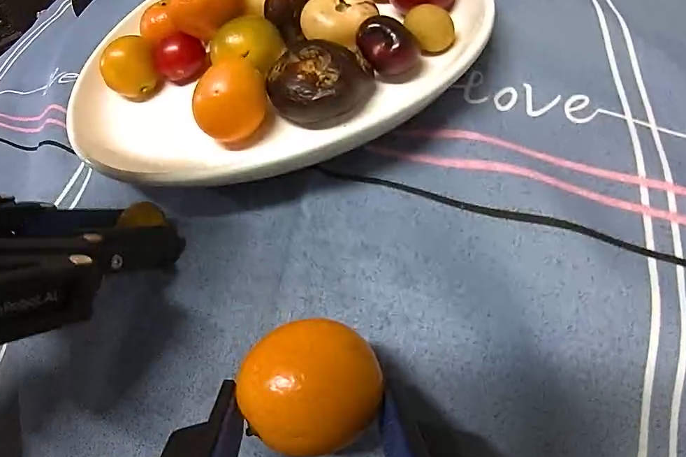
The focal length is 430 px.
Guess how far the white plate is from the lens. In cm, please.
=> 22 cm
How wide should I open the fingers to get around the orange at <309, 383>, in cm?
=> 4 cm
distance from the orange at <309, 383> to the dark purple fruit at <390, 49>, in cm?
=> 15 cm
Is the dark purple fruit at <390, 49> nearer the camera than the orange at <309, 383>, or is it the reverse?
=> the orange
